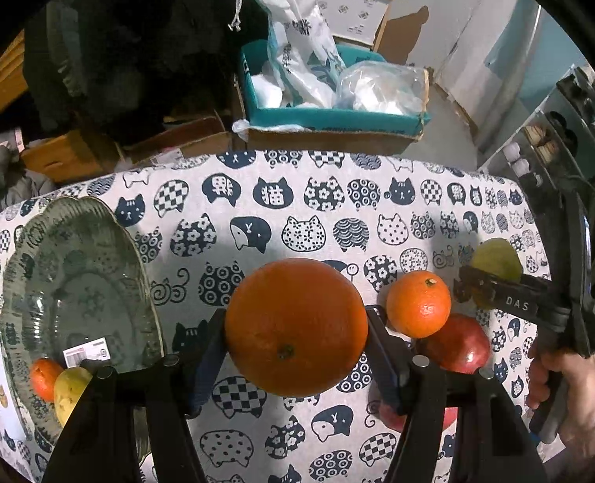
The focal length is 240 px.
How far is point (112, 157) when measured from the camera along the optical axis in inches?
22.94

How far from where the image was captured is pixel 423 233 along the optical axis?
26.3 cm

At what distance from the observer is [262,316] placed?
8.7cm

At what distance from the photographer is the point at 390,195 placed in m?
0.262

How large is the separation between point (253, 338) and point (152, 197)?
0.191 meters

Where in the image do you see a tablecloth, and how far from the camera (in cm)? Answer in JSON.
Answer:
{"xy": [318, 220], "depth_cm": 23.2}

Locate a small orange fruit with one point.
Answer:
(44,378)

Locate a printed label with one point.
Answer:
[86, 351]

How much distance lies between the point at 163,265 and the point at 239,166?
0.118 m

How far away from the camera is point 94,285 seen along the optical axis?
0.566 ft

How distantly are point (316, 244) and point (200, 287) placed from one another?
0.109 metres

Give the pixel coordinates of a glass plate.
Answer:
(32, 252)

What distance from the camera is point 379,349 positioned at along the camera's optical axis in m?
0.084

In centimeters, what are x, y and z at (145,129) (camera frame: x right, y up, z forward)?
(-43.2, 32.6, 53.6)

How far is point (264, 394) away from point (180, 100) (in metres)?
0.671

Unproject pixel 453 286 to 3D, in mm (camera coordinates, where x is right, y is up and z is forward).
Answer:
(194, -54, 252)

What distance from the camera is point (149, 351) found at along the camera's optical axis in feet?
0.512

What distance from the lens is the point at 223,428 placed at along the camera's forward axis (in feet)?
0.441

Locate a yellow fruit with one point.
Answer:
(69, 393)

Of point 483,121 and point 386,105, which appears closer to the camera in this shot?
point 386,105

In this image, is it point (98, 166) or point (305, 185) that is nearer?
point (305, 185)

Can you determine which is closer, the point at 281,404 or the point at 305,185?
the point at 281,404

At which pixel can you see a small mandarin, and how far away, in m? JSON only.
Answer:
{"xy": [419, 304], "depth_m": 0.177}
